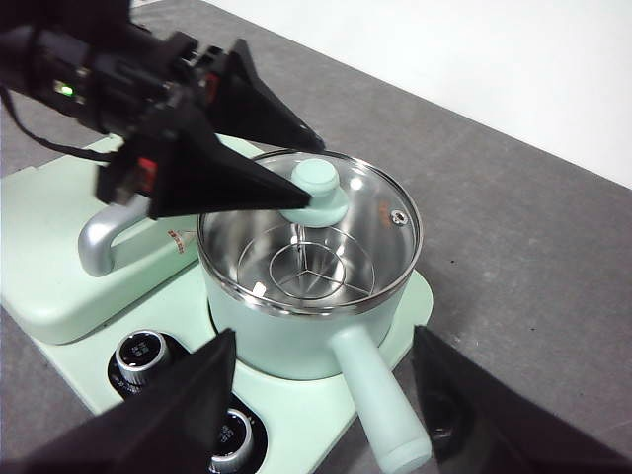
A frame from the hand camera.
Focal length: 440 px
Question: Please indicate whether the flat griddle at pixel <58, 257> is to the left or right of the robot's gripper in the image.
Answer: left

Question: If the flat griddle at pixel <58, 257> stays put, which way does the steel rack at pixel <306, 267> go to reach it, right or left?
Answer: left

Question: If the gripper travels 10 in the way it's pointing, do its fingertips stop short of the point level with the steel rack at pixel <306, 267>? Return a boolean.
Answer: False

